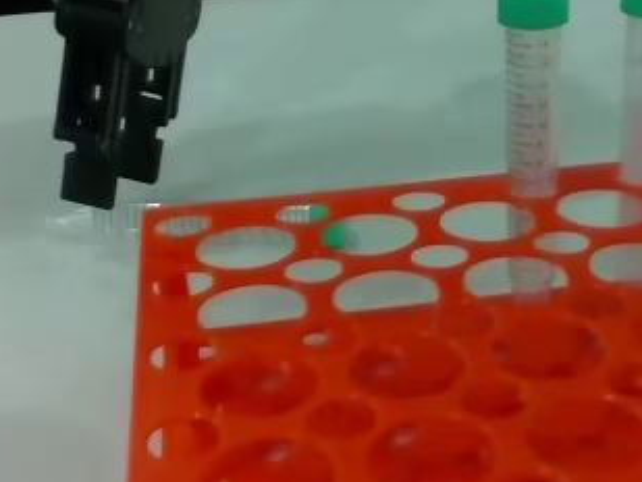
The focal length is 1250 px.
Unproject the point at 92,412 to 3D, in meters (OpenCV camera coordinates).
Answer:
(-0.070, 0.053, 0.398)

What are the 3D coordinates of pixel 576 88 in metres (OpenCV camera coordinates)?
(0.123, -0.074, 0.598)

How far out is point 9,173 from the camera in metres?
0.555

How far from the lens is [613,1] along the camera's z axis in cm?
70.4

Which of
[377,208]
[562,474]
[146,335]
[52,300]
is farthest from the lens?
[52,300]

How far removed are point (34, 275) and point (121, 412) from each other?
99mm

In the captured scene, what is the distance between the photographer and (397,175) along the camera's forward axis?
20.85 inches

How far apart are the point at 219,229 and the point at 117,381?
69 millimetres

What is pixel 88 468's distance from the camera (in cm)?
37.4

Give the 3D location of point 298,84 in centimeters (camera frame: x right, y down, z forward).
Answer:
(-1.1, -7.7, 62.4)

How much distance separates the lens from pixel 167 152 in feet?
1.853

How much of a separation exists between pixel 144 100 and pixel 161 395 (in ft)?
0.716

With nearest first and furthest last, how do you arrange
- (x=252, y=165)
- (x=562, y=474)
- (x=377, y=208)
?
(x=562, y=474), (x=377, y=208), (x=252, y=165)

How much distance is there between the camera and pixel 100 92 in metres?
0.481

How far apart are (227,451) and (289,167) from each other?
0.902 ft

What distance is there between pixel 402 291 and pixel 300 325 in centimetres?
4.2

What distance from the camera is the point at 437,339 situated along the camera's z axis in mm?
313

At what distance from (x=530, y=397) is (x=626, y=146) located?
11.4 centimetres

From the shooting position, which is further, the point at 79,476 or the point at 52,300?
the point at 52,300

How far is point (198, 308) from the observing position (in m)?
0.337

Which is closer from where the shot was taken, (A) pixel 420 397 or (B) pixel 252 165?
(A) pixel 420 397

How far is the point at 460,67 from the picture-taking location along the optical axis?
0.631 meters
